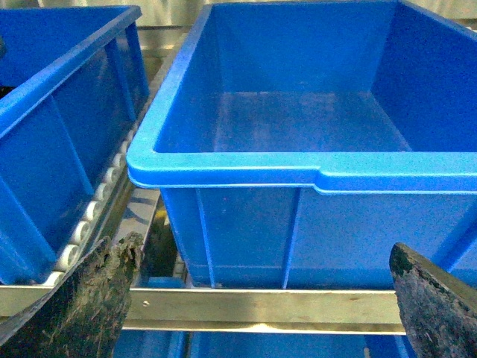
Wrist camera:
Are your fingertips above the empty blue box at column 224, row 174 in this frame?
no

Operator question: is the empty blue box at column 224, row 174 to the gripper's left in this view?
yes

